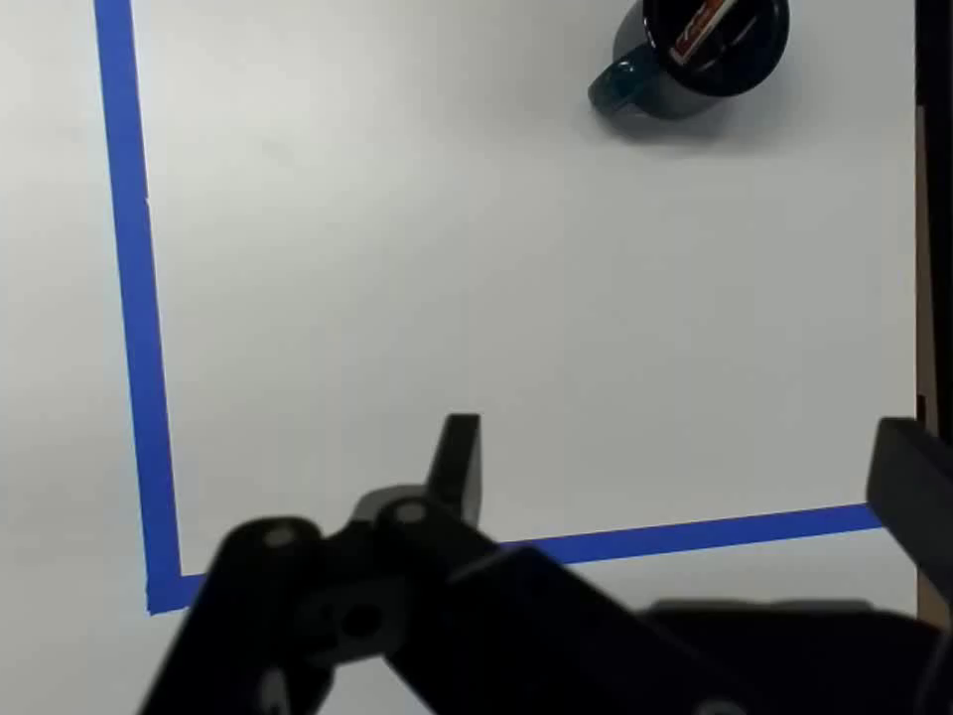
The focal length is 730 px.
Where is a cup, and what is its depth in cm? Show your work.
Location: (697, 48)
Edge pixels: (613, 59), (778, 59)
Size in the image = 778 − 613 = 165 px
Real size ≈ 11.1 cm
Depth = focal length × real size ÷ size in the image = 730 × 11.1 ÷ 165 = 49.1 cm
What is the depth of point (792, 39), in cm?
58.6
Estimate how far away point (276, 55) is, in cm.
52.5
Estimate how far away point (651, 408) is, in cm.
59.3
